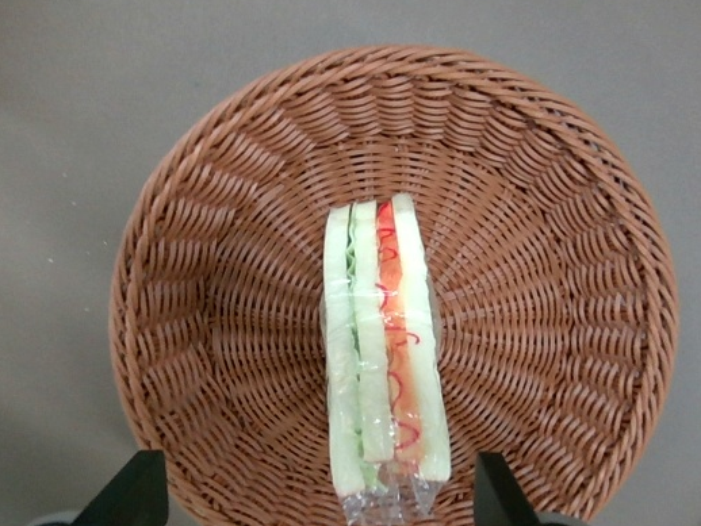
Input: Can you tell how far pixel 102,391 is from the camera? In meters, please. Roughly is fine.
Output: 0.33
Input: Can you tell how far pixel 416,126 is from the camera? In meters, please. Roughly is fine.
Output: 0.29
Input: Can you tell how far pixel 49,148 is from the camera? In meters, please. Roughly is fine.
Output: 0.32
